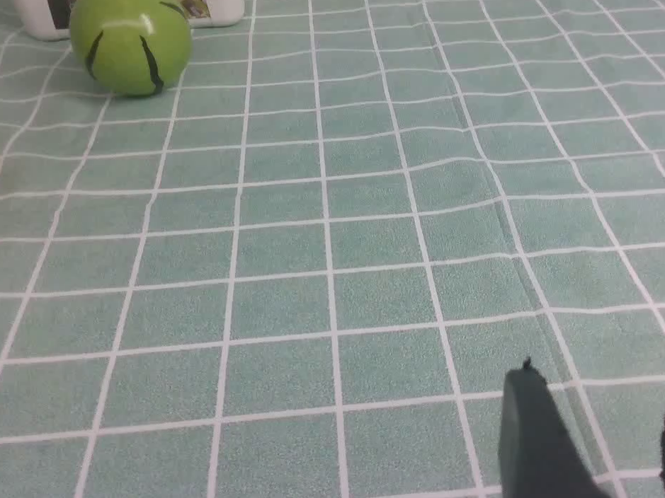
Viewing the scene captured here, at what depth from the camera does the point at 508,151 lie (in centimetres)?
38.0

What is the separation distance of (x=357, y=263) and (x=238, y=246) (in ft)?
0.207

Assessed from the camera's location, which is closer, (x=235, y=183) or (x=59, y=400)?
(x=59, y=400)

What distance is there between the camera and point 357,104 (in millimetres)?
432

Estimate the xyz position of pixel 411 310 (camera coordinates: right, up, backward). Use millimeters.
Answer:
(36, -28, -292)

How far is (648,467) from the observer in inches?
8.96

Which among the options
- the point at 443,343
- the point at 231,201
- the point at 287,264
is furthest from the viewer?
the point at 231,201

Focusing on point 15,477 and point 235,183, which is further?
point 235,183

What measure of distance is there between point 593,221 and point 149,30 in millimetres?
291

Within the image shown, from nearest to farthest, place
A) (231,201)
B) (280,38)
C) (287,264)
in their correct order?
(287,264) → (231,201) → (280,38)

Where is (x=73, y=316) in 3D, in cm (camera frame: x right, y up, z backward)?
(-11.9, -3.1, -30.1)

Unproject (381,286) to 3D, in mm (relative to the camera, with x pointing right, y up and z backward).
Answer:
(23, -18, -304)

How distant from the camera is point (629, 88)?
42.7cm

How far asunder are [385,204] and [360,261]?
4.8cm

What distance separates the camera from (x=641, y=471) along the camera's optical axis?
0.743 ft

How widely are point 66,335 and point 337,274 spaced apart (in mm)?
125

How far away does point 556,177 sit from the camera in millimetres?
358

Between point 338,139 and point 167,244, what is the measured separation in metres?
0.128

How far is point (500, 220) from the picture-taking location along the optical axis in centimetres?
33.4

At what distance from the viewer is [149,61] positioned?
0.421m

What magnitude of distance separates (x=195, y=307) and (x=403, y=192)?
131 mm

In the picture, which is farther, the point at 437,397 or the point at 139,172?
the point at 139,172

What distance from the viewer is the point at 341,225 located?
1.113 feet
